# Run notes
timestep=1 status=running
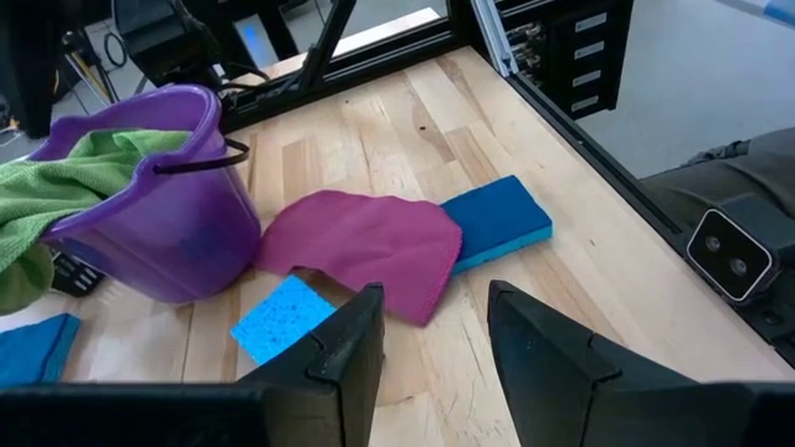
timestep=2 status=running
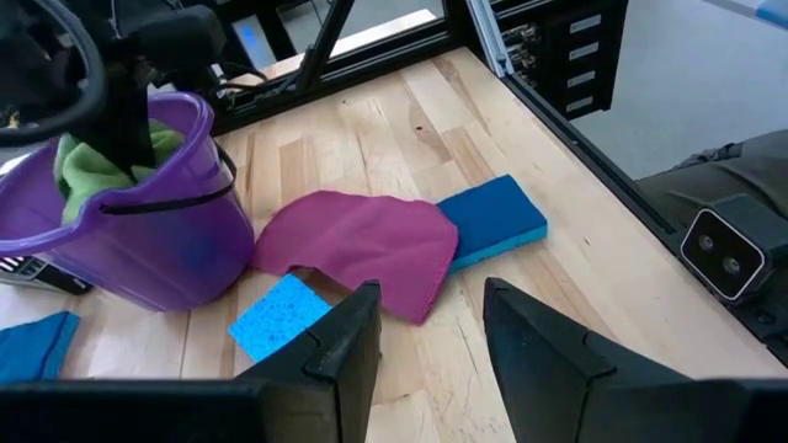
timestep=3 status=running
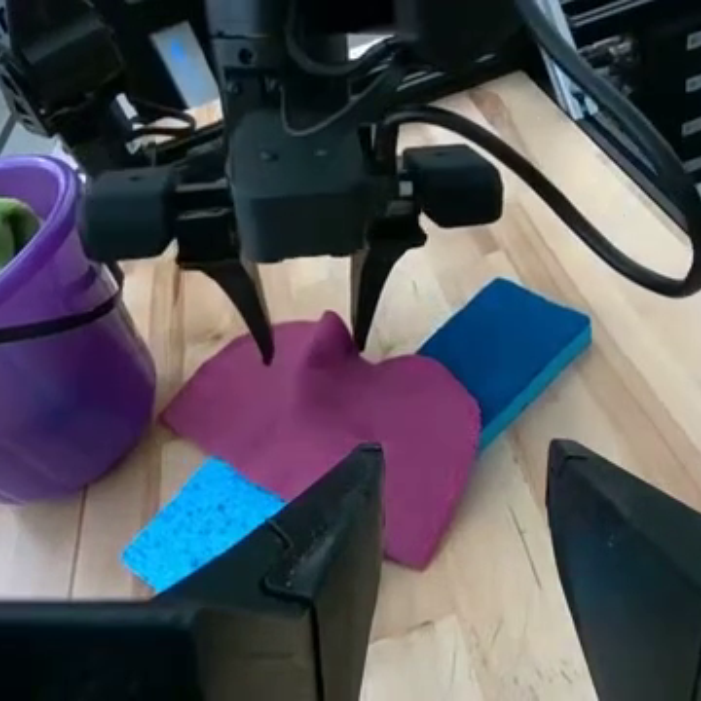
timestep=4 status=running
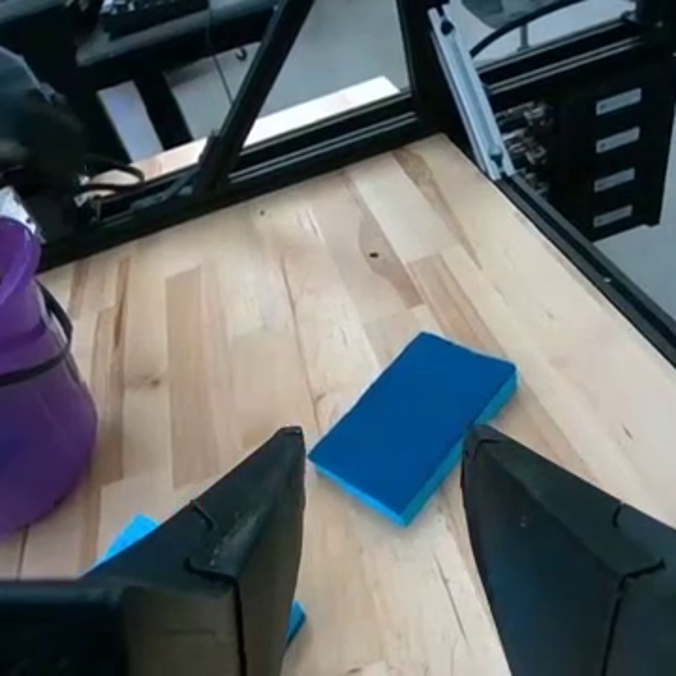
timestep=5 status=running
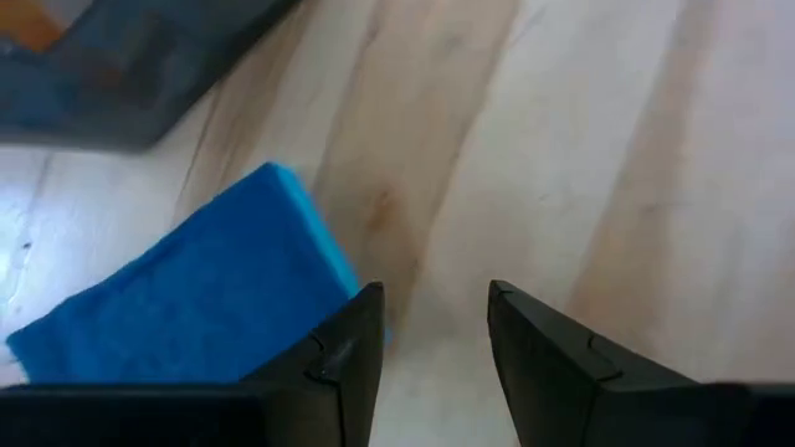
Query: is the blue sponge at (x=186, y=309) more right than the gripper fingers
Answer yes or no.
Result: no
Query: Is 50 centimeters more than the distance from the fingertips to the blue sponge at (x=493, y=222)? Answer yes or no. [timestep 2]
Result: yes
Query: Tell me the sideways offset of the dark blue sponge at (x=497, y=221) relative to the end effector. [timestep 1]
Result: Best guess: 6.3 centimeters right.
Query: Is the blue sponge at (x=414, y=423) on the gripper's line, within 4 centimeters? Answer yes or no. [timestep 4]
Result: no
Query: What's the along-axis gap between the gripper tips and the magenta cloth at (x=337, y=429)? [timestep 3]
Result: 17.4 centimeters more.
